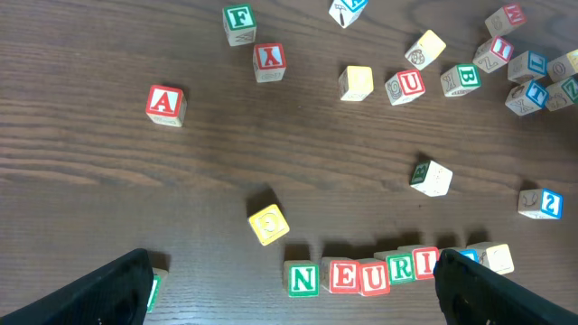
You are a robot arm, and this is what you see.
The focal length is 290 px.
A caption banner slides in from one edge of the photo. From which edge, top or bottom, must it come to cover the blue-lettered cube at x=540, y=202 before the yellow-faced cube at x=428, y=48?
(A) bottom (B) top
A
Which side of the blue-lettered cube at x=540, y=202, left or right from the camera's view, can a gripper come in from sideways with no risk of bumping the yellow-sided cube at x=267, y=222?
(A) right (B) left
A
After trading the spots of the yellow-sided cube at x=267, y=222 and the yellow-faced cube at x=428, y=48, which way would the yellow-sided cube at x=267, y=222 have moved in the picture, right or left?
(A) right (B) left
A
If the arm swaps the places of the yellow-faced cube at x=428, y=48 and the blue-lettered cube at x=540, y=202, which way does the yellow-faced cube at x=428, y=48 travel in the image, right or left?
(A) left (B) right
B
